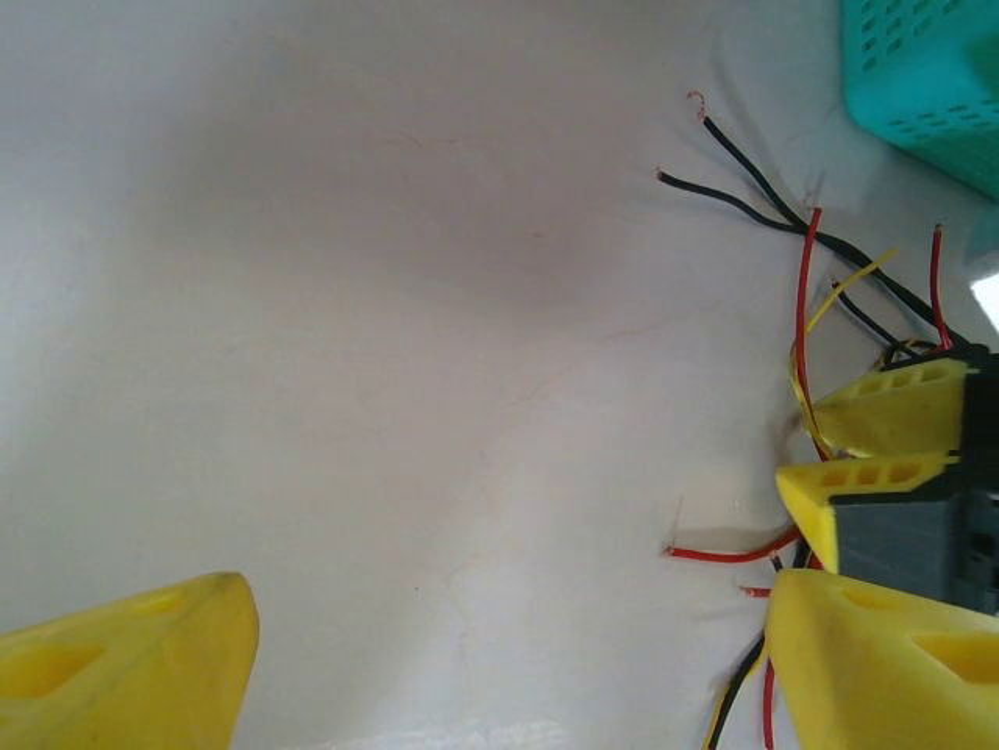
In this picture, the teal basket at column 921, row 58 is left of the gripper or right?
=> right
Suppose you drive the end effector forward by 10 centimetres. Would you still come up short of the teal basket?
=> yes
